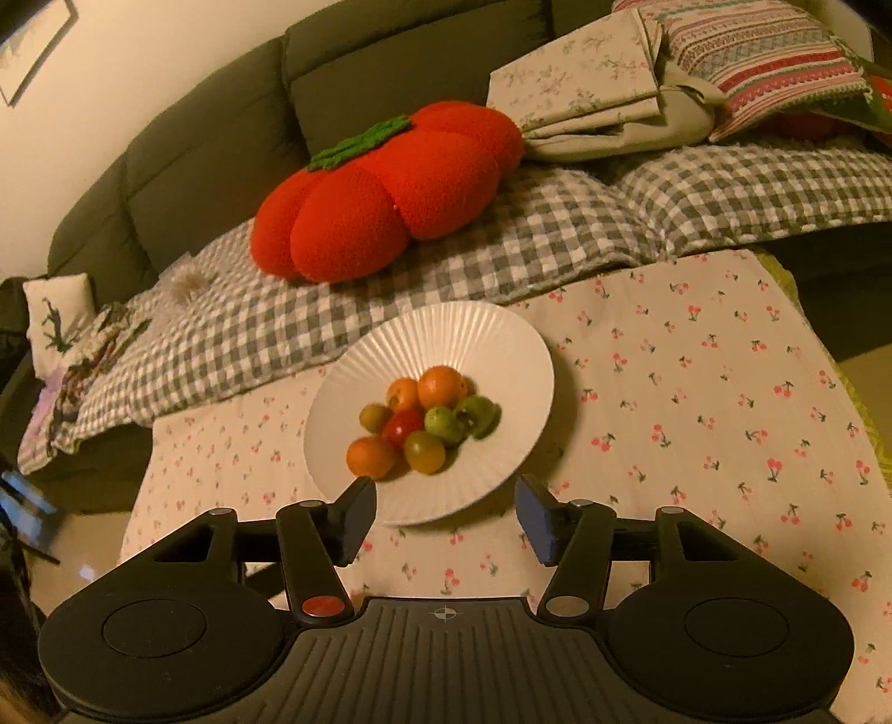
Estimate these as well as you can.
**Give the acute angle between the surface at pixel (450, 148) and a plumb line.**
58°

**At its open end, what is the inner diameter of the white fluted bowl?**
0.199 m

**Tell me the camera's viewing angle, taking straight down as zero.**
48°

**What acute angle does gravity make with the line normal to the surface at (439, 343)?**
29°

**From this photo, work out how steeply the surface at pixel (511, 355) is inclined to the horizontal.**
30°

